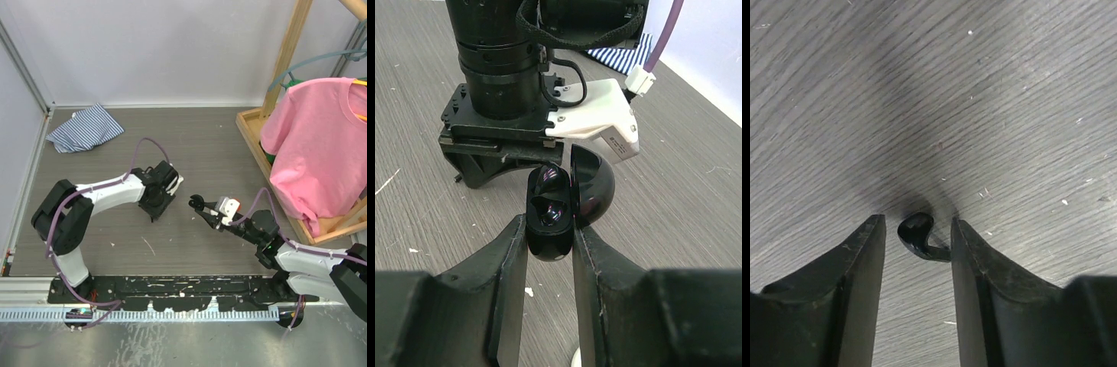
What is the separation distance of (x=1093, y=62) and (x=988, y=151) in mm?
45

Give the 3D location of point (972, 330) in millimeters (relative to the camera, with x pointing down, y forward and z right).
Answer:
(39, 92, 10)

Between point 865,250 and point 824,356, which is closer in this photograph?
point 824,356

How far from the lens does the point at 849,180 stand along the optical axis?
142 mm

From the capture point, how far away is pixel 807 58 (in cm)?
11.3

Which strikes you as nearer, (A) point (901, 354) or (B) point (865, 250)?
(B) point (865, 250)

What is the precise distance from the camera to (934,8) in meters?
0.103

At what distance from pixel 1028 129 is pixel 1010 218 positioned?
0.139 feet

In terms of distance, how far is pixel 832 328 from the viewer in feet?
0.208

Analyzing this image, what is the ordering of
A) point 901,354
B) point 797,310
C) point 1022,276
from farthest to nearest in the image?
point 901,354 → point 1022,276 → point 797,310

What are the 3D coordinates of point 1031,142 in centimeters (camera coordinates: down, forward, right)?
(-1.5, 12.8, 3.5)

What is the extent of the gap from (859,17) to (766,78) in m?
0.040

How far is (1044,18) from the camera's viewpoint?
4.08 inches

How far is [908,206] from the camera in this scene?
14.9 cm

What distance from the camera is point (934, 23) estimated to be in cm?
10.5

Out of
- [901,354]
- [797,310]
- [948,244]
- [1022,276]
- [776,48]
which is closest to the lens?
[797,310]

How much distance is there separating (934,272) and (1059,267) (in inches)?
2.35

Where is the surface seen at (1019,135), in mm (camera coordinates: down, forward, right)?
(-17, 127, 31)

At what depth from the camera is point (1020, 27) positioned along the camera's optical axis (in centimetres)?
10.5

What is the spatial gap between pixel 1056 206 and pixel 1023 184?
0.019 m

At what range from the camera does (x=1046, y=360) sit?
4.9 centimetres

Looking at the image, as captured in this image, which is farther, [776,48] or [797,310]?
[776,48]

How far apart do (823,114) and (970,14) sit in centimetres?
6.1
